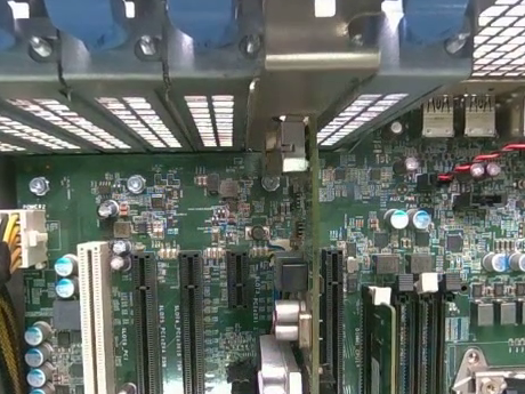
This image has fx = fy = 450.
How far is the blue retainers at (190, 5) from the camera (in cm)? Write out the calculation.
Actual size ≈ 1.2 cm
Edge pixels: (166, 7), (235, 2)
Apparent size = sqrt((235 - 166)^2 + (7 - 2)^2) = 69 px
Distance = focal length * actual size / apparent size = 450 * 1.2 / 69 = 7.8 cm
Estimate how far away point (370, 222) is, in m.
0.201
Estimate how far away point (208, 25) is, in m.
0.080
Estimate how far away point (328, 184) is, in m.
0.199
